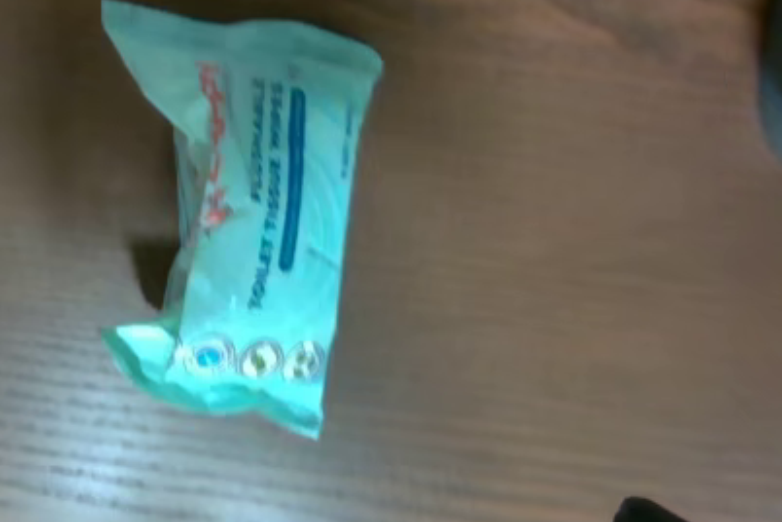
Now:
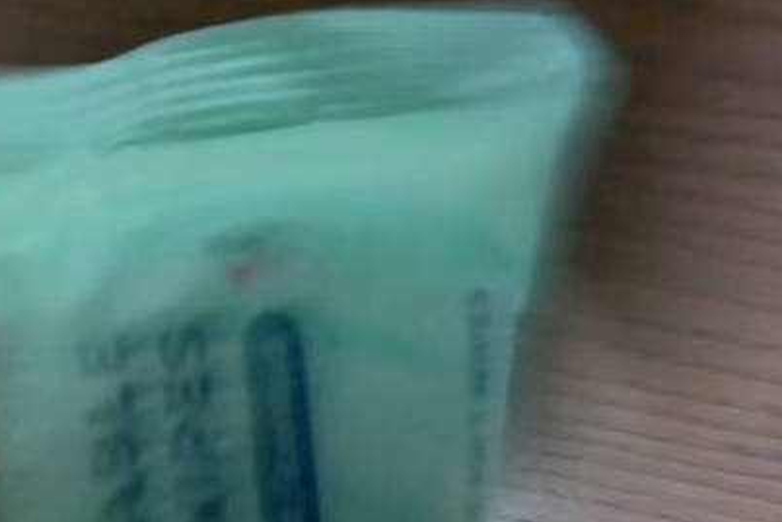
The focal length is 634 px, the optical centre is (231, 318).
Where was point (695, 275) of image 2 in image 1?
[385, 128]
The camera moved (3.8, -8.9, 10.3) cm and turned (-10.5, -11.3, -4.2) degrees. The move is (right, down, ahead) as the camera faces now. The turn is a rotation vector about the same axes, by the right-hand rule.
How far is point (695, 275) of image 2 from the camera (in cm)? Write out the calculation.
Same point in image 1: (385, 128)
Lens distortion: small
Corrected for the turn = (385, 128) rotated by (10.5, 11.3, 4.2) degrees = (566, -10)
Disparity in y = -10 - 275 = -285 px
Pixels from centre = -10 - 318 = -328 px
Depth = (focal length * move down - pixels from centre * move ahead) / disparity = (634 * (-8.9) - (-328) * 10.3) / (-285) = (-5642.6 - (-3378.4)) / (-285) = -2264.2 / (-285) = 7.9 cm
